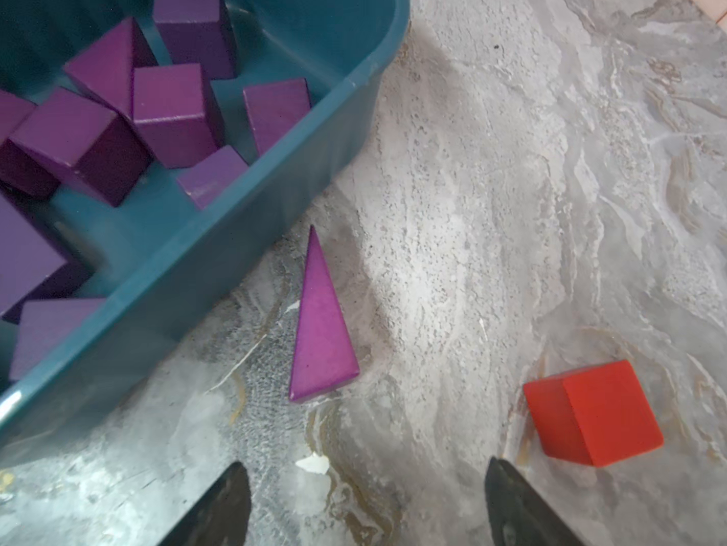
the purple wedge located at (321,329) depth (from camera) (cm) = 12.4
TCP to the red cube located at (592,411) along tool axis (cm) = 3.0
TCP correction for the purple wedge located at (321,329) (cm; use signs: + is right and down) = [-1.9, -1.9]
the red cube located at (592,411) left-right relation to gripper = right
